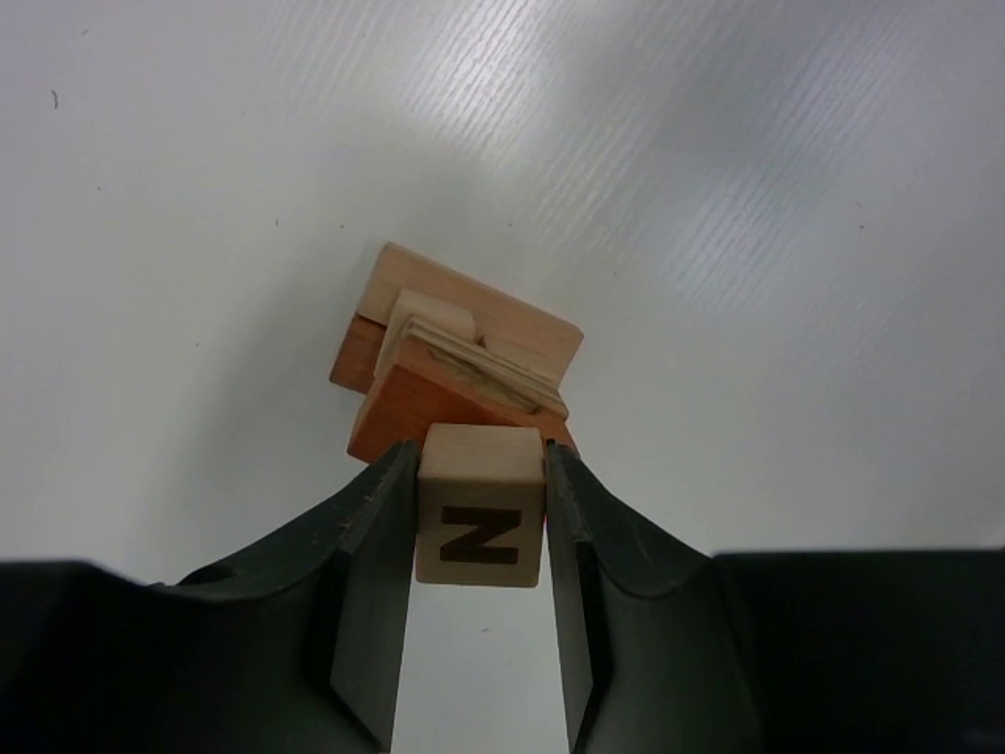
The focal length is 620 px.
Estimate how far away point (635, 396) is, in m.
0.286
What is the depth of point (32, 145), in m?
0.223
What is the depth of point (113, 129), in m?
0.225
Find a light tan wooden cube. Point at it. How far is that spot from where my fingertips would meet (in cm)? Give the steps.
Where the fingertips would meet: pixel (480, 454), depth ≈ 14.9 cm
Light tan wooden cube: pixel (479, 472), depth ≈ 13.9 cm
Ahead = object depth - fingertip depth = 13.9 - 14.9 = -1.0 cm
Right of the fingertips ≈ 0.0 cm
Down from the fingertips ≈ 0.3 cm
Straight-line distance = sqrt(ahead^2 + right^2 + down^2) = sqrt((-1.0)^2 + 0.0^2 + 0.3^2) = 1.0 cm
